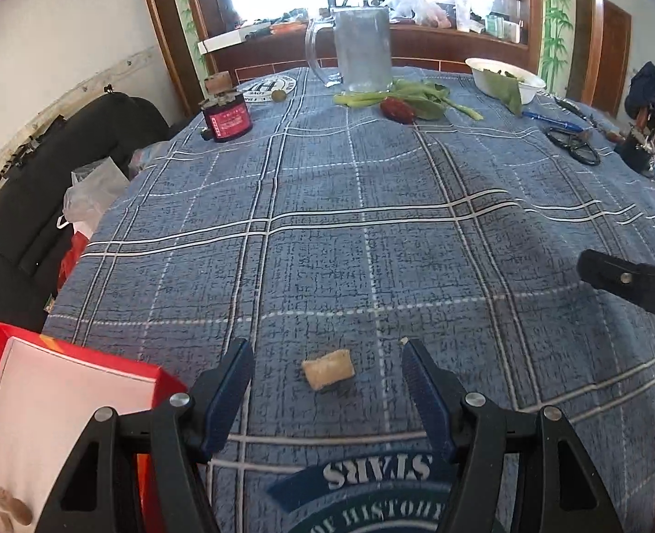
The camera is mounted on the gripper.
1. Need depth of the surface at (159,69) from the camera.
About 1047 mm.
2. Depth reading at the surface at (405,170)?
About 232 mm.
3. is the camera less than 210 mm away from the surface at (376,486)
Reply YES or NO.
YES.
4. From the camera, how far is the surface at (330,188)?
About 228 mm.
5. Which is at less depth: the surface at (129,112) or the surface at (424,371)?
The surface at (424,371).
6. How far into the scene is the surface at (549,201), counting from the camera?
About 194 mm.
